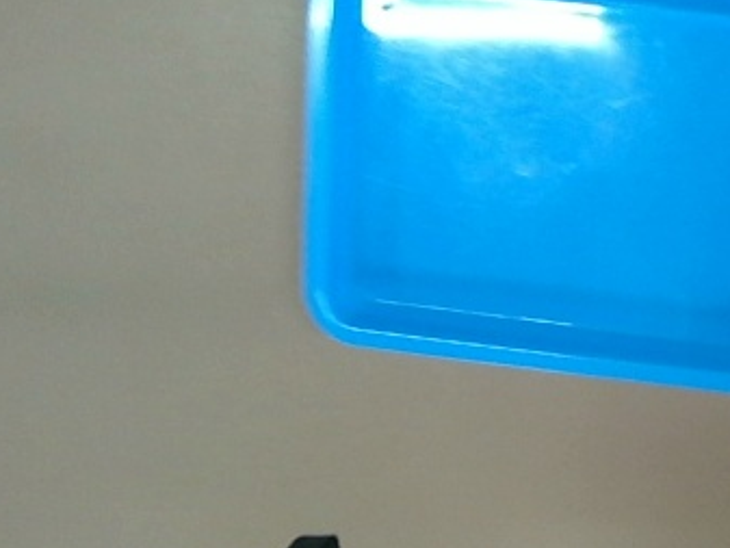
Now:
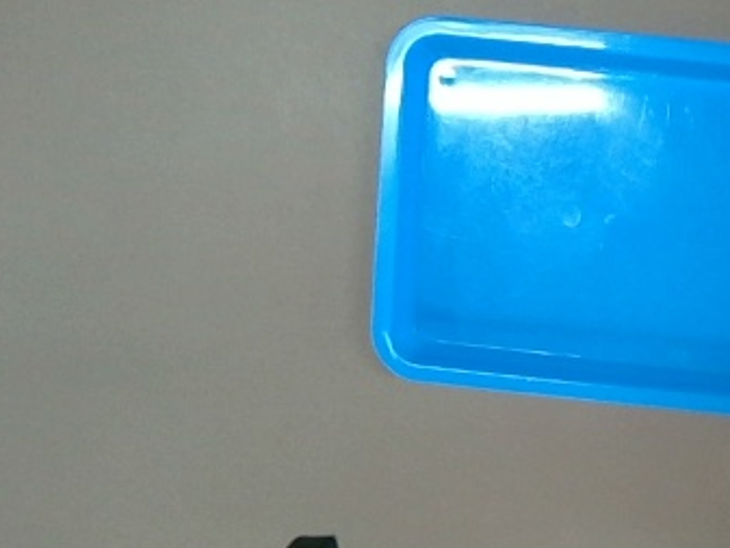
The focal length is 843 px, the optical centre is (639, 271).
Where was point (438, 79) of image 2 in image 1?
[374, 5]
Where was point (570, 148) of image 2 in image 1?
[525, 87]
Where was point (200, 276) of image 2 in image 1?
[116, 225]
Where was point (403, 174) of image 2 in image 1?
[335, 115]
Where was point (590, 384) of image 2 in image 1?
[546, 353]
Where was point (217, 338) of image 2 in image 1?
[138, 295]
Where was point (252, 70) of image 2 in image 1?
out of view
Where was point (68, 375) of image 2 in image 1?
out of view
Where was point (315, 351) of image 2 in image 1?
[245, 311]
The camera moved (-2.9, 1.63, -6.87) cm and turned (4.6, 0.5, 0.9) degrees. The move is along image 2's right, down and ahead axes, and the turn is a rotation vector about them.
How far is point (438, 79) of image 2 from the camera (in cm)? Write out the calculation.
Same point in image 1: (374, 5)
Lens distortion: small
Without the rotation = (374, 5) rotated by (-4.6, -0.5, -0.9) degrees = (368, 81)
Disparity in x = 368 - 438 = -70 px
Pixels from centre = 368 - 639 = -271 px
Depth = (focal length * move right - pixels from centre * move ahead) / disparity = (843 * (-2.9) - (-271) * (-6.87)) / (-70) = (-2444.7 - 1861.77) / (-70) = -4306.47 / (-70) = 61.5 cm
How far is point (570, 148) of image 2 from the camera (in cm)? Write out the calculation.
Same point in image 1: (525, 87)
Lens distortion: small
Without the rotation = (525, 87) rotated by (-4.6, -0.5, -0.9) degrees = (517, 158)
Disparity in x = 517 - 570 = -53 px
Pixels from centre = 517 - 639 = -122 px
Depth = (focal length * move right - pixels from centre * move ahead) / disparity = (843 * (-2.9) - (-122) * (-6.87)) / (-53) = (-2444.7 - 838.14) / (-53) = -3282.84 / (-53) = 61.9 cm
